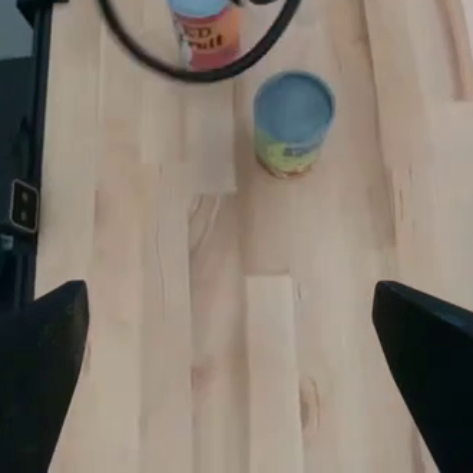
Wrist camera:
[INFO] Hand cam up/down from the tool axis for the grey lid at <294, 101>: Up.
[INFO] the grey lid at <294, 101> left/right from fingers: 7 centimetres to the right.
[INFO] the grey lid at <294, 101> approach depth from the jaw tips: 28 centimetres.
